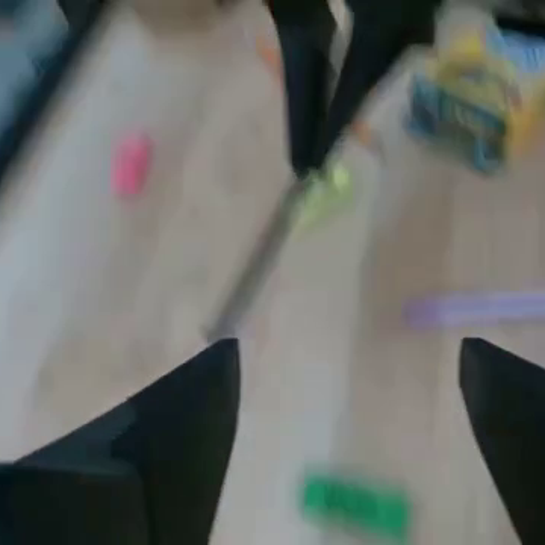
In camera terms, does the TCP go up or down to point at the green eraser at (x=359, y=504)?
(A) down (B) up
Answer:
(A) down
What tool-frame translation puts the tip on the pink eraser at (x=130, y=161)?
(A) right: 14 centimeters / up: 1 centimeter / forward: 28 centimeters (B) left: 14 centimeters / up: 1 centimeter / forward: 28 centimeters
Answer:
(B) left: 14 centimeters / up: 1 centimeter / forward: 28 centimeters
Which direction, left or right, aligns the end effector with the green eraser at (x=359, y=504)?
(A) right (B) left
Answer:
(A) right
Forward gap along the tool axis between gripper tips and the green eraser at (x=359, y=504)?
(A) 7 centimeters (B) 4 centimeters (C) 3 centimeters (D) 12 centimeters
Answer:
(A) 7 centimeters
